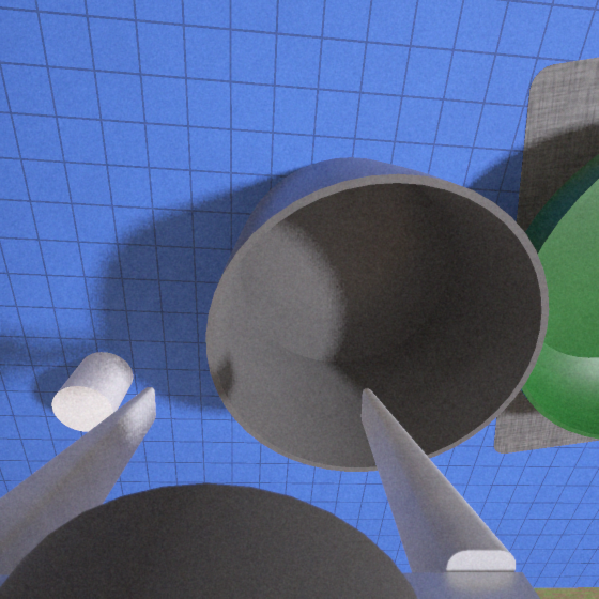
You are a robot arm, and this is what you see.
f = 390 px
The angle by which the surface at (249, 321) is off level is 86 deg.
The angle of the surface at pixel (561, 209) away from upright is 3 deg.
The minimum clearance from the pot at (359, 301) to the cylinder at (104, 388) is 3.9 inches.
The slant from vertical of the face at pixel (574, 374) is 52 deg.
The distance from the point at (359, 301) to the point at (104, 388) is 7.0 inches.
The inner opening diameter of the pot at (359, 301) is 5.7 inches.
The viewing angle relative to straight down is 26 deg.
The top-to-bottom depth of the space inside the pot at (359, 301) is 3.6 inches.
